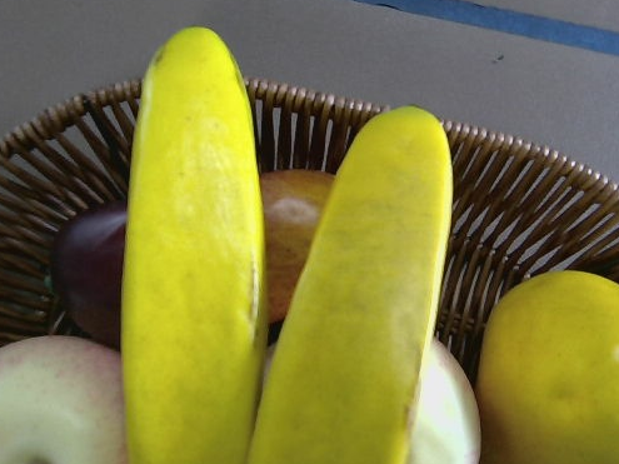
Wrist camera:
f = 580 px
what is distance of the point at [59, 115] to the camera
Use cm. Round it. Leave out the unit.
20
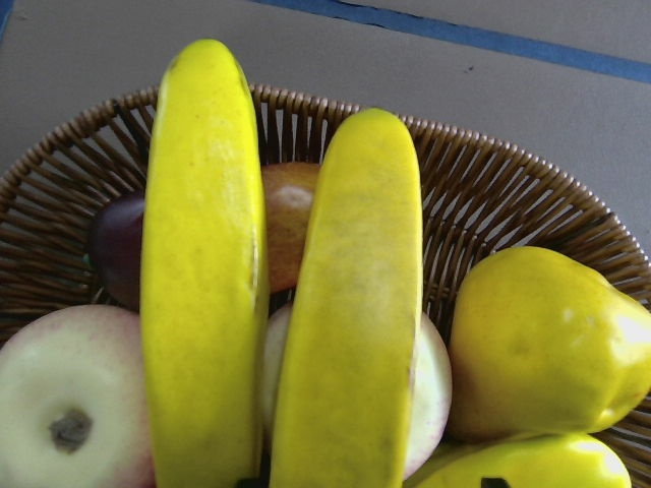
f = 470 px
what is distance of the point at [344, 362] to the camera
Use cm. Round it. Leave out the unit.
12
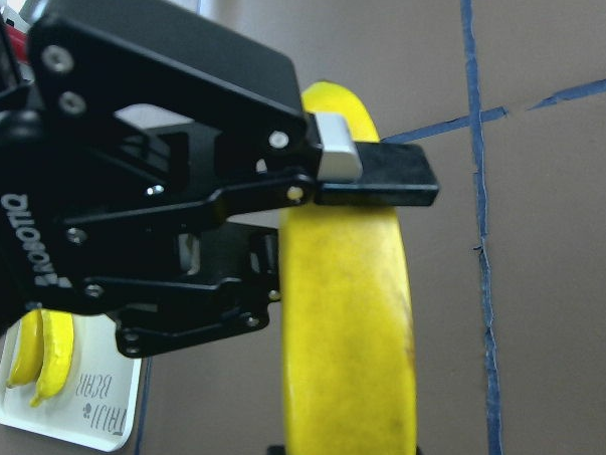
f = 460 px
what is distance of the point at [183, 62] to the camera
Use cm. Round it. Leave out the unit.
11
